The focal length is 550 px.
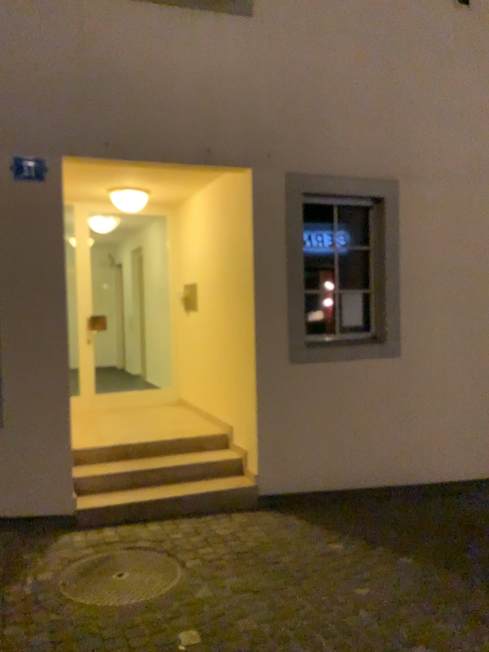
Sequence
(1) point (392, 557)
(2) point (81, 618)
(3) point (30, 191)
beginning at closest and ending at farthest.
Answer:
(2) point (81, 618)
(1) point (392, 557)
(3) point (30, 191)

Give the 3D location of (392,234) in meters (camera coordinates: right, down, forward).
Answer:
(1.31, -0.74, 4.84)

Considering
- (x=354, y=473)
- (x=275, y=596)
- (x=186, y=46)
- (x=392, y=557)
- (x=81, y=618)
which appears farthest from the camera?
(x=354, y=473)

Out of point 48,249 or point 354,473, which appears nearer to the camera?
point 48,249

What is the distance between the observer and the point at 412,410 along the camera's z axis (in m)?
4.94

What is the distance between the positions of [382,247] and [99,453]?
297cm

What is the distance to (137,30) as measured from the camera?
157 inches

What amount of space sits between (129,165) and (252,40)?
140cm

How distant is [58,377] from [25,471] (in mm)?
683

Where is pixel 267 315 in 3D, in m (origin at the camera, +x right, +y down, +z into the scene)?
(0.19, -0.02, 4.40)

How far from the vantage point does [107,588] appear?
2.94 metres

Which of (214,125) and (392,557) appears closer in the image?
(392,557)

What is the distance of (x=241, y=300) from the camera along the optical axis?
14.4 ft

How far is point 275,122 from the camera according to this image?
4.37 m

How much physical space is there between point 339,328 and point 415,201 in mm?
1322

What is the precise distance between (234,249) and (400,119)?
6.13 ft

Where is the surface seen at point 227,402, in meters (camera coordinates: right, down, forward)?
(-0.15, 0.72, 4.76)

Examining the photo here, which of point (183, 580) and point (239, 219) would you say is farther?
point (239, 219)

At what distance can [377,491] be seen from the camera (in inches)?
187

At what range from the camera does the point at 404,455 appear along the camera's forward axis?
16.1 ft

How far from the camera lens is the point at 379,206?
4863 mm

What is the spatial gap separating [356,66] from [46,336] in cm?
333

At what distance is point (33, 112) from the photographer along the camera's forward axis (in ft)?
12.4
